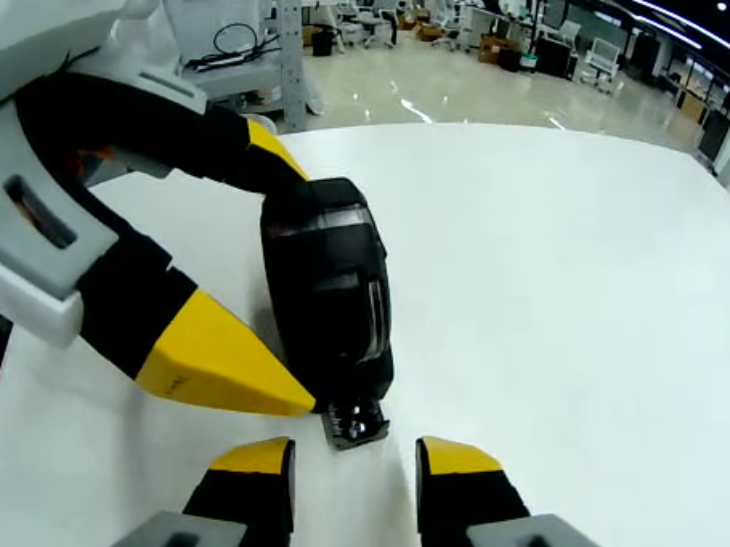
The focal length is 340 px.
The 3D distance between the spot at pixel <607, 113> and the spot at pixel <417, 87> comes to 100in.
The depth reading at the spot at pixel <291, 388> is 3in.
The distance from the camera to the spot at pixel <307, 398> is 4in.
